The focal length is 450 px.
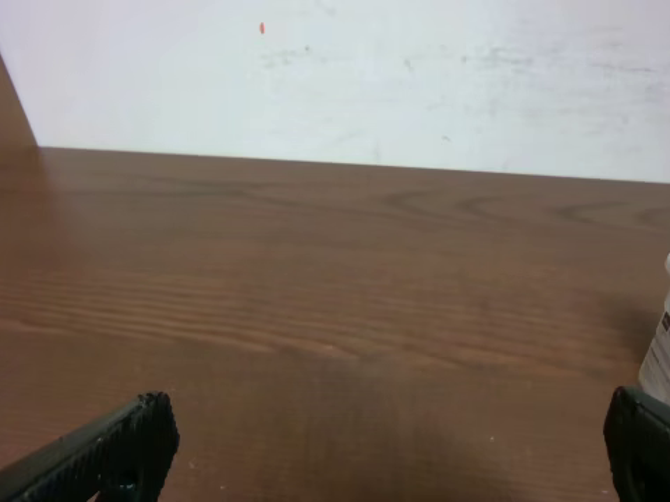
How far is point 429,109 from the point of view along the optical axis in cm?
56.1

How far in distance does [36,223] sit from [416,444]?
18.05 inches

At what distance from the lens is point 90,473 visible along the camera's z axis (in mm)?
79

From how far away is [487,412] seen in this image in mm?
284

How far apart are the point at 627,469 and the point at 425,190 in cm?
49.2

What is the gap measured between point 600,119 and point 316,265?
399 millimetres

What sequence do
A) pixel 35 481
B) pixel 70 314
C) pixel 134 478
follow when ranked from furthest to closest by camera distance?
pixel 70 314
pixel 134 478
pixel 35 481

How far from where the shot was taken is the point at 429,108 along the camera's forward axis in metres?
0.561

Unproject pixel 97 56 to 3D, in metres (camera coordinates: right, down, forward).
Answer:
(-0.302, -0.249, 0.608)

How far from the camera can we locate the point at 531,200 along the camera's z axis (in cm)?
52.6

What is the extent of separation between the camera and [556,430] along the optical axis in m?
0.270

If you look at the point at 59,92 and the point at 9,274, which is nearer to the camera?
the point at 9,274

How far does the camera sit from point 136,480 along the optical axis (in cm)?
9.2

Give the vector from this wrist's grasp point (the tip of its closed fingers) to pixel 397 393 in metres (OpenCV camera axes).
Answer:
(0.033, 0.062, 0.206)

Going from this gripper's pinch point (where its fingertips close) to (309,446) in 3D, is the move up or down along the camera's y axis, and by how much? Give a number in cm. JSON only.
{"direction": "down", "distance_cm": 8.3}

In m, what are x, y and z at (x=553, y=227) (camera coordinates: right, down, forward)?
(0.237, -0.025, 0.470)

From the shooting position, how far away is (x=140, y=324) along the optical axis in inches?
14.54

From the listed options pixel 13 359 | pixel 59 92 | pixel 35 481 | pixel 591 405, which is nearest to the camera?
pixel 35 481

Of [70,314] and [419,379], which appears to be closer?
[419,379]

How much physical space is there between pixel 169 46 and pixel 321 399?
49.2cm

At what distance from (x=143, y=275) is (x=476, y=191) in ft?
1.247

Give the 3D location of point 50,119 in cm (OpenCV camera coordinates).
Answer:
(-39.5, -18.5, 67.4)

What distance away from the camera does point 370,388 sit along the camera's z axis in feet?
1.003

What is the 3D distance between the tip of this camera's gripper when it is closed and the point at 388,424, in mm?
202

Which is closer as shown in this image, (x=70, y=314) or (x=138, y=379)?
(x=138, y=379)

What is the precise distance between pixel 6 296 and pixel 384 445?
1.126 feet

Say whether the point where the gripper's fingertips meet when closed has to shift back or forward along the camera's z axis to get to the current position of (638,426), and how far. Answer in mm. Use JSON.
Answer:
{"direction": "back", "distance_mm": 22}
